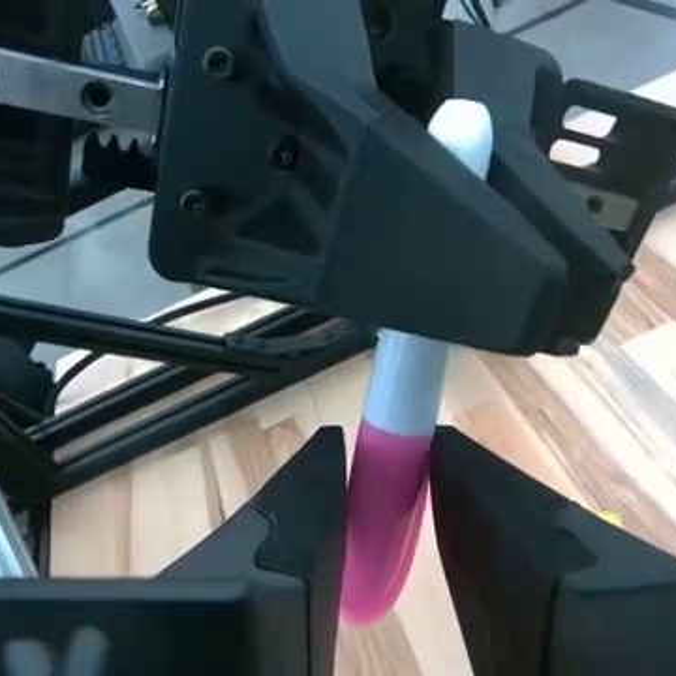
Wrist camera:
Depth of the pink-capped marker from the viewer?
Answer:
Roughly 0.094 meters
